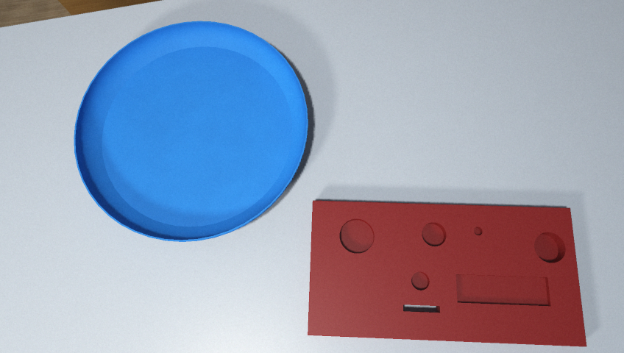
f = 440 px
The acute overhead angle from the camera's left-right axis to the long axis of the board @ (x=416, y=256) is 2 degrees.
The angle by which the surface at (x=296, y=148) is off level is 37 degrees.
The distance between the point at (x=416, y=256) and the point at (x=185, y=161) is 17.7 cm.
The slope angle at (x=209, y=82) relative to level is 0 degrees.
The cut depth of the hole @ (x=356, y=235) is 0.5 cm.
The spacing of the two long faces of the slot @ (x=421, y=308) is 0.4 cm.
